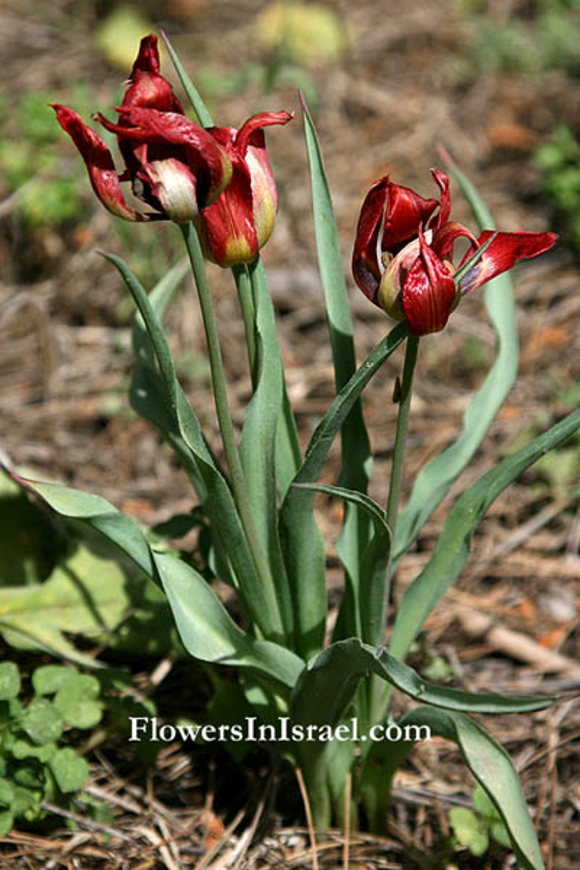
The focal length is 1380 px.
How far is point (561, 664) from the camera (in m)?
0.70
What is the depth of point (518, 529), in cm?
78.1
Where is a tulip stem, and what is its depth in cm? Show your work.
Position in the image: (229, 438)
Opposite edges: (189, 224), (273, 638)
Apparent span = √((273 - 189)² + (638 - 224)²) = 422 px
True span ≈ 15.7 cm
Distance = focal length · true span / apparent span = 1380 · 15.7 / 422 = 51.3 cm
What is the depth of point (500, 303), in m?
0.61
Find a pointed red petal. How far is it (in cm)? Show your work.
Position in the image: (177, 137)
Opposite edges: (119, 109), (231, 174)
Apparent span = √((231 - 119)² + (174 - 109)²) = 129 px
True span ≈ 4.2 cm
Distance = focal length · true span / apparent span = 1380 · 4.2 / 129 = 44.9 cm
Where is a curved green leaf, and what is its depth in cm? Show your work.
Position in the image: (344, 373)
Opposite edges: (300, 94), (361, 630)
Apparent span = √((361 - 300)² + (630 - 94)²) = 539 px
True span ≈ 21.9 cm
Distance = focal length · true span / apparent span = 1380 · 21.9 / 539 = 56.1 cm
